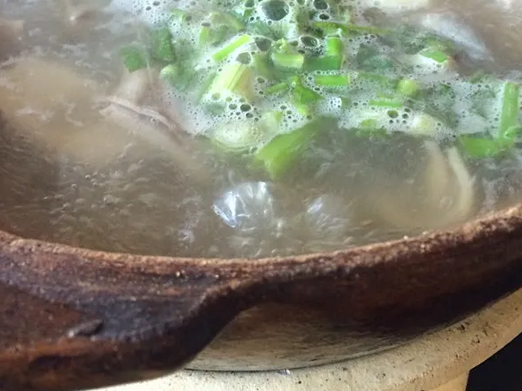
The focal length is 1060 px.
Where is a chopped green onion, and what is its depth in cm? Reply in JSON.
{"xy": [285, 150], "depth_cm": 28.3}
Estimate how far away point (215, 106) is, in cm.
29.6
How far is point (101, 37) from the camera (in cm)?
32.2
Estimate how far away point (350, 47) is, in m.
0.314
